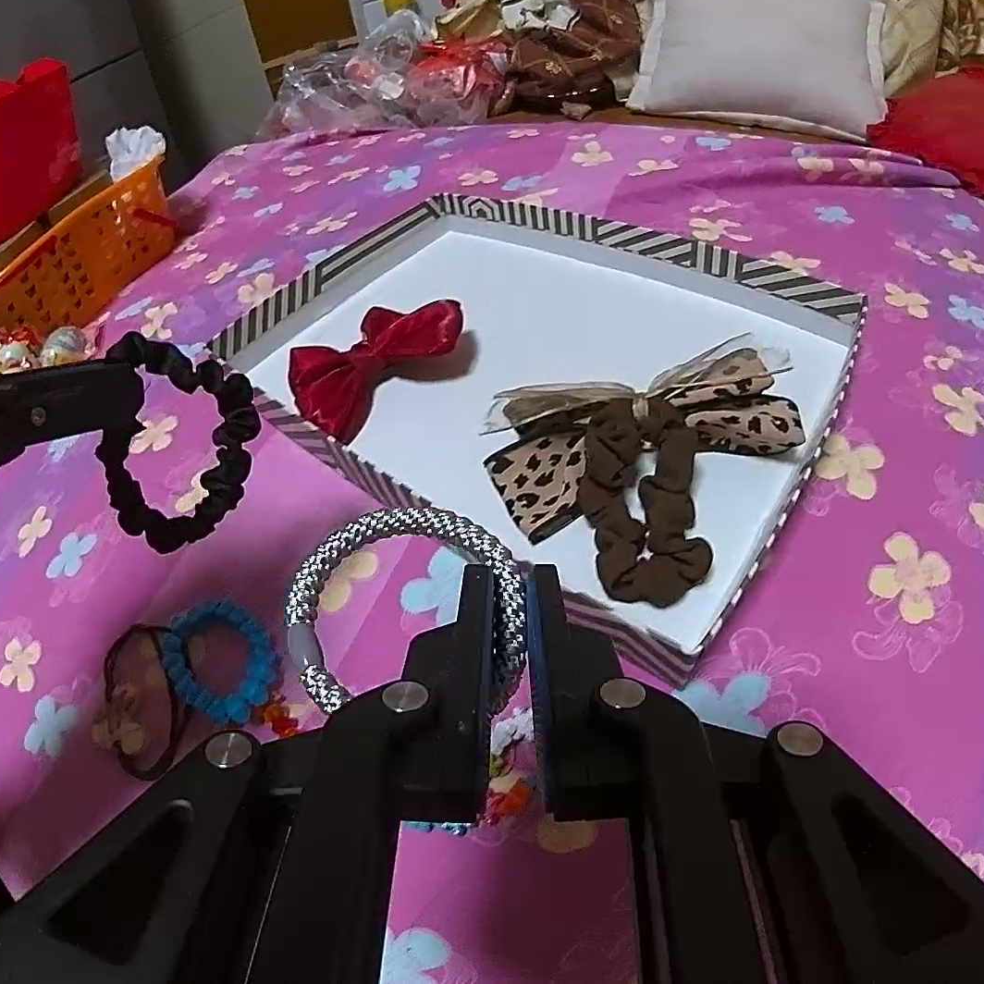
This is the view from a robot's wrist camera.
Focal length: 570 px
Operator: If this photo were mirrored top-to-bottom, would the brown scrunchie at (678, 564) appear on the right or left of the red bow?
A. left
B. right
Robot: B
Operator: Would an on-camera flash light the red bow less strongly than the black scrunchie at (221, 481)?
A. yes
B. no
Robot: A
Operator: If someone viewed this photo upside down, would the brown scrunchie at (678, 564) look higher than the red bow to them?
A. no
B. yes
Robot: B
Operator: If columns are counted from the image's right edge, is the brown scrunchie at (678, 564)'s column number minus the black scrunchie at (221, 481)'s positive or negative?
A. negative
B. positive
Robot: A
